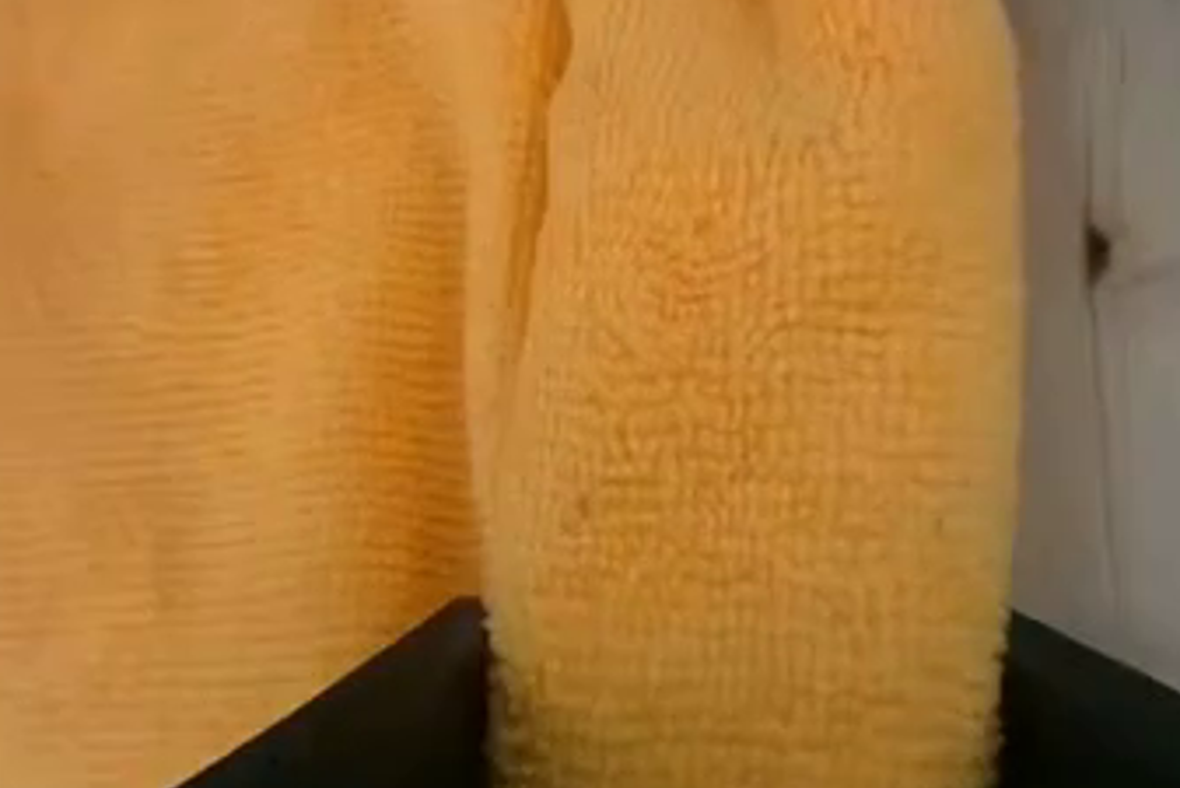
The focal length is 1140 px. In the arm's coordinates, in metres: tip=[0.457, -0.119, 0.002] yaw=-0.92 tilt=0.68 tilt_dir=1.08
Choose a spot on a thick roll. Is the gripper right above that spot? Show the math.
Thick roll: pixel (765, 471)
Spot straight below the gripper: (706, 644)
Error right in the image ≈ 0.010 m
Error up in the image ≈ 0.011 m
Image right, in the arm's axes = (cos(yaw), sin(yaw)) = (cos(-0.92), sin(-0.92)) = (0.606, -0.796)
Image up, in the arm's axes = (-sin(yaw), cos(yaw)) = (0.796, 0.606)
Move = error right × image right + error up × image up = 0.010 × (0.606, -0.796) + 0.011 × (0.796, 0.606) = (0.015, -0.001) m
Goal = tip + move = (0.457, -0.119) + (0.015, -0.001) = (0.472, -0.120) m
Distance to move = √(0.015² + (-0.001)²) = 0.015 m
Lined up (within 0.02 m)? 0.015 < 0.02, so yes
